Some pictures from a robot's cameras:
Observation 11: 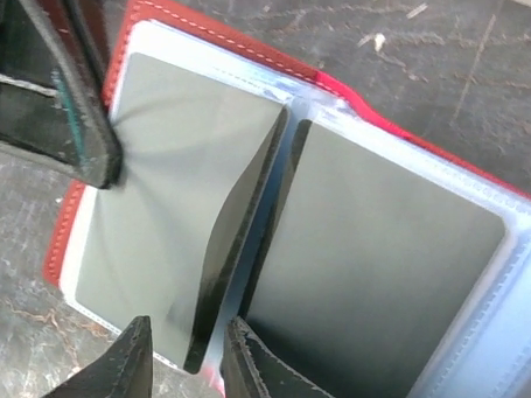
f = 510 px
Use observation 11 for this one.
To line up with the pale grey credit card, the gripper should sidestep right.
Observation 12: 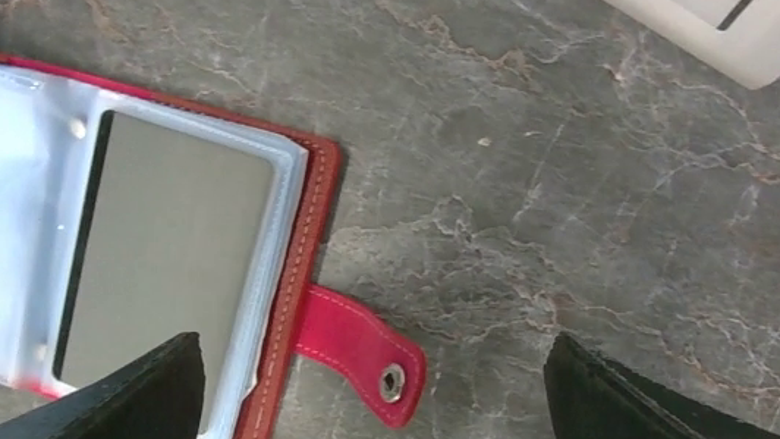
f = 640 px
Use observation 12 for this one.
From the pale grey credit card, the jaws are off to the right as seen in the photo.
